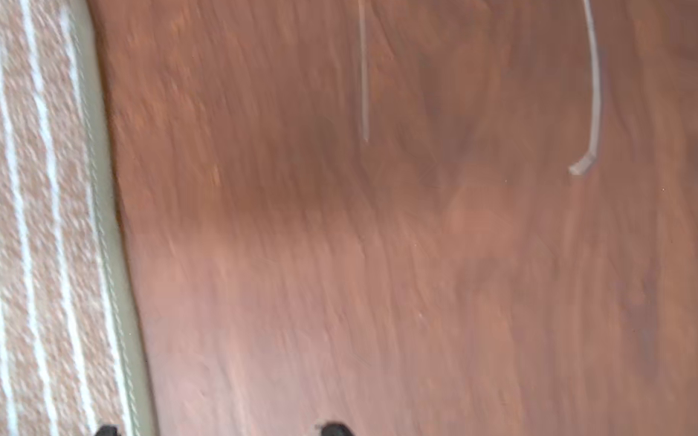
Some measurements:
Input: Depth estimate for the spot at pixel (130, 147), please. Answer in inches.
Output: About 6.4in
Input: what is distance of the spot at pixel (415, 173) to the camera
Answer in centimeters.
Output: About 18.4cm
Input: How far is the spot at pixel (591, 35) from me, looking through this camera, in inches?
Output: About 7.6in
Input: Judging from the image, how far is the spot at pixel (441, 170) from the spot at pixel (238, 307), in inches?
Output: About 3.3in
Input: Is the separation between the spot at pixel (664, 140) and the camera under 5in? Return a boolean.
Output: False
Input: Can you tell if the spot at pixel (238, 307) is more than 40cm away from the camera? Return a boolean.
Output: False
